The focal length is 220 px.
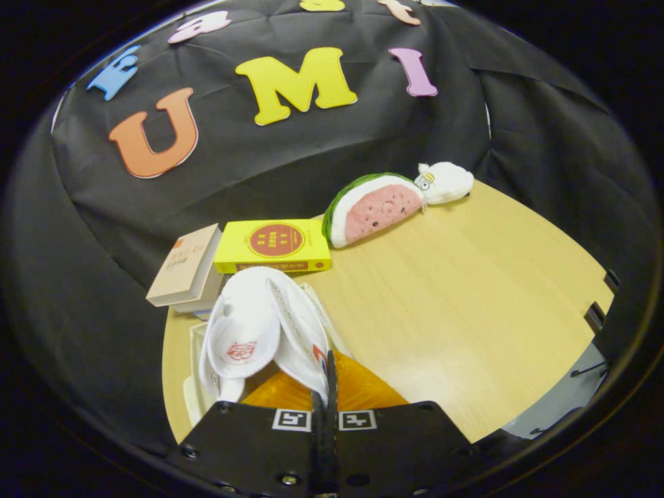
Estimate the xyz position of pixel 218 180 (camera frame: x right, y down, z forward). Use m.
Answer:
(-0.351, -0.243, 0.595)

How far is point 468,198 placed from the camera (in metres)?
0.613

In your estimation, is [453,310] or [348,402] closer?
[348,402]

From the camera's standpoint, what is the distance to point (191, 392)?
11.04 inches

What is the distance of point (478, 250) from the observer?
443 millimetres

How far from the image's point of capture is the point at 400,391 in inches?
10.40

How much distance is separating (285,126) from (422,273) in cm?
60.6

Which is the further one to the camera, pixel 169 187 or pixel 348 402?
pixel 169 187

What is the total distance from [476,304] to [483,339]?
8.4cm

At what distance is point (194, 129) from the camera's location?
470mm

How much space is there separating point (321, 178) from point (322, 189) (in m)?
0.045

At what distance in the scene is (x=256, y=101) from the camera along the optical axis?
0.490 meters

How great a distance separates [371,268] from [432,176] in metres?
0.367

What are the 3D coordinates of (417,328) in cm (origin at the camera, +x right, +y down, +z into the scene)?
(15.0, 15.9, 34.8)

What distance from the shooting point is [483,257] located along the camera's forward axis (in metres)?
0.422

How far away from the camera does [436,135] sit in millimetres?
741

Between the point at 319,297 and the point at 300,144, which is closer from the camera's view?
the point at 319,297
